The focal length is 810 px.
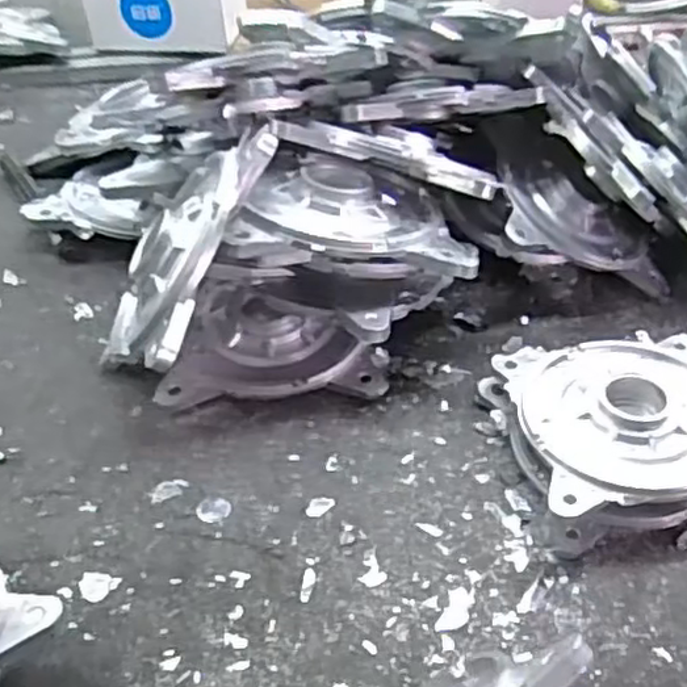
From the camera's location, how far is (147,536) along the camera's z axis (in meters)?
0.464

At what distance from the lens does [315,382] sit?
538 millimetres

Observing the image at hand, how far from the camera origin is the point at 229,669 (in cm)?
40.2

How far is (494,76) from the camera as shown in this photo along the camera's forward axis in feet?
2.047

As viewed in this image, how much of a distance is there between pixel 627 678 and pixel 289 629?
0.595ft

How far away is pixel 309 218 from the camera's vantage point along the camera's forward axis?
0.508 metres

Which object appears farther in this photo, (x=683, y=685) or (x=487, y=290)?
(x=487, y=290)

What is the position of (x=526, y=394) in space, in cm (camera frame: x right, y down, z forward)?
(11.5, 3.3, 49.4)

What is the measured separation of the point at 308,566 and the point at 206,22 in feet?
1.817

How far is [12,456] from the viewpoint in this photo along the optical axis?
50.3 cm

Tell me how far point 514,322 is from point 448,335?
0.169ft

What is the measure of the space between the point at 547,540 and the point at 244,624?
0.178m

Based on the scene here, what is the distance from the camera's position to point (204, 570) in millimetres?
448

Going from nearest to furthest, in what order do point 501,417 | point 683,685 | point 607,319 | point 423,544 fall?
point 683,685
point 423,544
point 501,417
point 607,319

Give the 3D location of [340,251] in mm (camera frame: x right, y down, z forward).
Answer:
(1, -52, 496)

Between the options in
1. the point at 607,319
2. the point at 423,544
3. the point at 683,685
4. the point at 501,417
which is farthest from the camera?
the point at 607,319

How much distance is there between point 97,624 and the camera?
42.4cm

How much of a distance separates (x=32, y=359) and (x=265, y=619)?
0.826 ft

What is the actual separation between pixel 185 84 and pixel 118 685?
13.53 inches

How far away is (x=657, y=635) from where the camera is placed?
40.9cm

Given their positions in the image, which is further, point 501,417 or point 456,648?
point 501,417

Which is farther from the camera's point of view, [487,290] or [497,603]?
[487,290]

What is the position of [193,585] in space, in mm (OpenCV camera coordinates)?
(-80, 133, 440)
